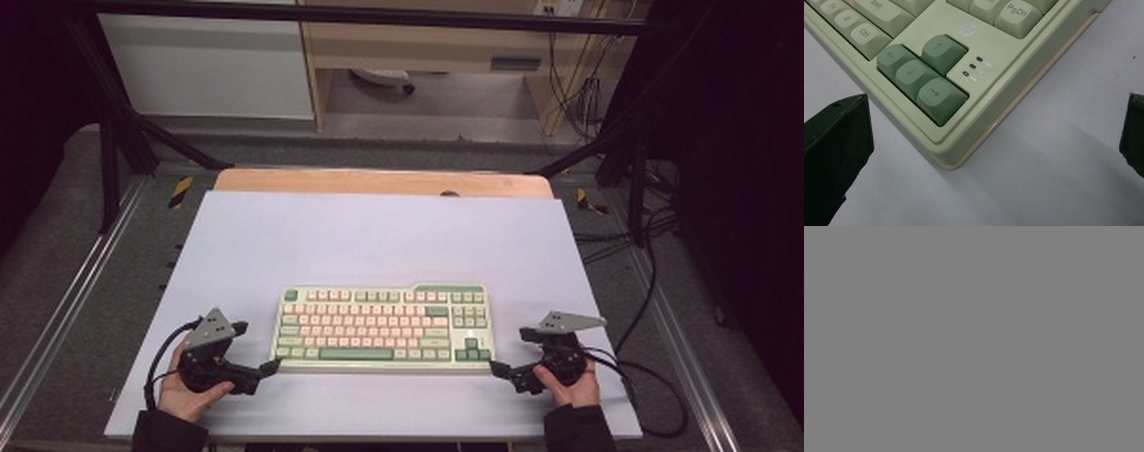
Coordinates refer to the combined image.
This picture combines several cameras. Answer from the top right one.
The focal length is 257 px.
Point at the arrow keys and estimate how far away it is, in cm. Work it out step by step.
Pixel: (924, 75)
Edge pixels: (902, 90), (924, 65)
Size in the image = √((924 - 902)² + (90 - 65)²) = 33 px
Real size ≈ 1.6 cm
Distance from the camera = focal length · real size / size in the image = 257 · 1.6 / 33 = 12.5 cm
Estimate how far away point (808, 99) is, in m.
0.171
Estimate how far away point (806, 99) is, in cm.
17.1
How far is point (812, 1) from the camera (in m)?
0.183
